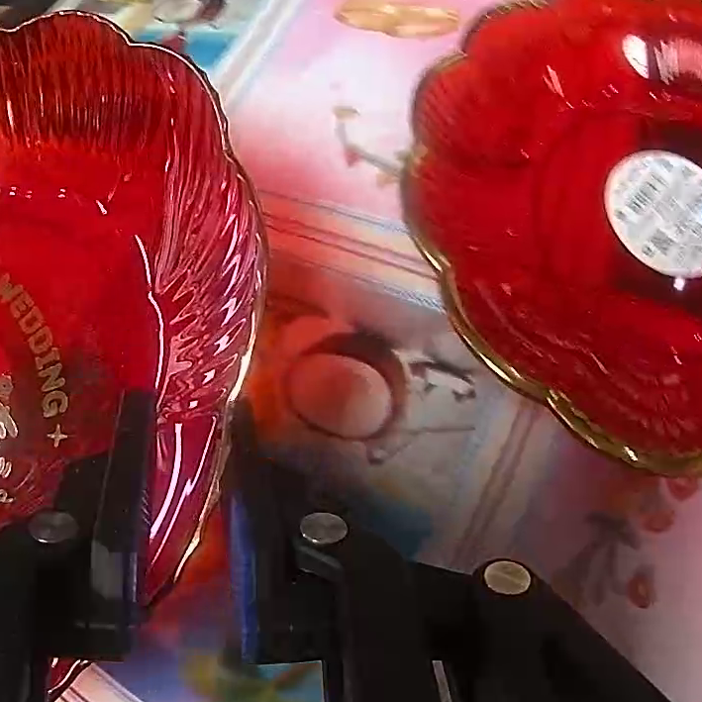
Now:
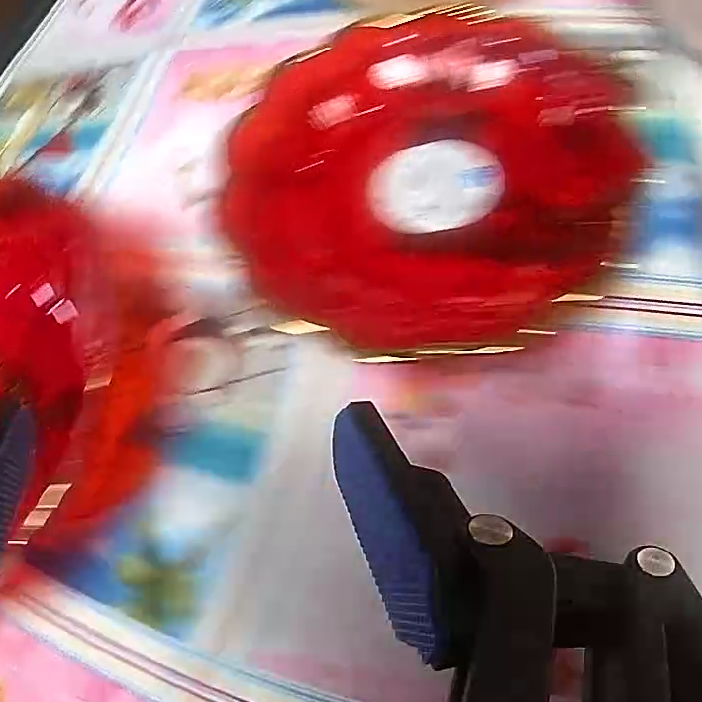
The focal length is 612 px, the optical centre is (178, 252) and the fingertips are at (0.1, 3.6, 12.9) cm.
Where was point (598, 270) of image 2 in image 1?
out of view
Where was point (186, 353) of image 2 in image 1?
[330, 377]
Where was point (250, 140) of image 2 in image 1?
[453, 88]
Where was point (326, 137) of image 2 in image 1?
[547, 110]
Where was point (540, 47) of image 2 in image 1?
out of view
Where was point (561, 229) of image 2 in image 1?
out of view
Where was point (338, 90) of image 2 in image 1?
[567, 55]
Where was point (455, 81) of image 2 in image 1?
out of view
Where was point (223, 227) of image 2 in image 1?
[403, 199]
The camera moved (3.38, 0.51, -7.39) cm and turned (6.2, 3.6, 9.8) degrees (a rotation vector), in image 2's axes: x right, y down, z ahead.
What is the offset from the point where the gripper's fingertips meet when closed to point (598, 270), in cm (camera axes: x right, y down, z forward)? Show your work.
In image 1: out of view, so can't triangulate
Depth ≈ 17.1 cm
Right of the camera ≈ 14.2 cm
Down from the camera ≈ 0.6 cm
Offset = (right, down, depth) − fingertips = (14.2, 0.6, 17.1) − (0.1, 3.6, 12.9) = (14.1, -3.0, 4.2) cm
Between the fingers? no
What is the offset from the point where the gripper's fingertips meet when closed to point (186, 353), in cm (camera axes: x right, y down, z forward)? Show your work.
In image 1: (330, 377)
Lens distortion: small
Without the rotation = (330, 377) rotated by (-6.2, -3.6, -9.8) degrees = (318, 420)
Disparity in x = 318 − 186 = 132 px
Pixels from centre = 318 − 178 = 140 px
Depth = (focal length × move right − pixels from centre × move ahead) / disparity = (612 × 3.38 − 140 × (-7.39)) / 132 = (2068.56 − (-1034.6)) / 132 = 3103.16 / 132 = 23.5 cm
Right of the camera = (x − centre x) × depth / focal length = (186 − 178) × 23.5 / 612 = 0.3 cm
Down from the camera = (y − centre y) × depth / focal length = (353 − 252) × 23.5 / 612 = 3.9 cm
Offset = (right, down, depth) − fingertips = (0.3, 3.9, 23.5) − (0.1, 3.6, 12.9) = (0.2, 0.3, 10.6) cm
Between the fingers? no
